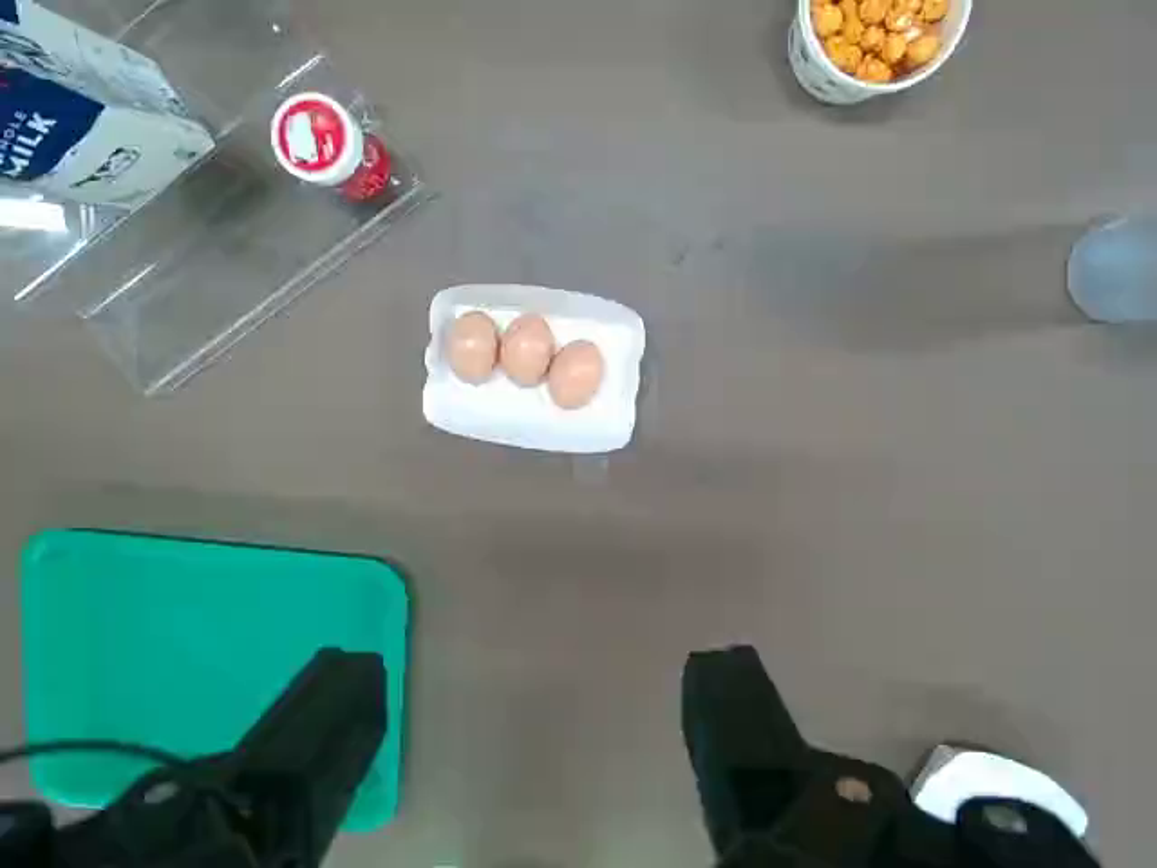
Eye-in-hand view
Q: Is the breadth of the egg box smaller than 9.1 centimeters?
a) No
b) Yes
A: a
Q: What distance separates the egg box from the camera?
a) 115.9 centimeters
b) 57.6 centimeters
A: b
